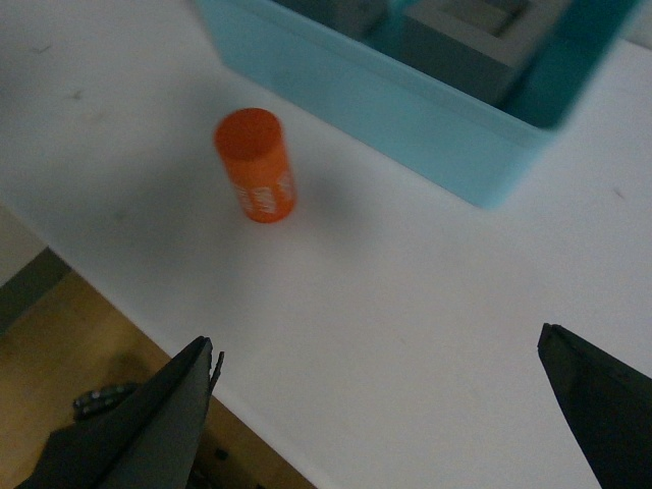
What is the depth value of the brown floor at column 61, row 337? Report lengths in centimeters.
111.1 cm
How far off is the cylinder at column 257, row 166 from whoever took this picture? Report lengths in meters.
0.257 m
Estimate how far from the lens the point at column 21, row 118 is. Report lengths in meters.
0.385 m
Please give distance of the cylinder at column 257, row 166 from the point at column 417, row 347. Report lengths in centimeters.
16.3 cm
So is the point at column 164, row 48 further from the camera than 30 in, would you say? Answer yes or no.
no
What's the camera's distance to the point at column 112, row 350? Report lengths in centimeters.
108.8 cm
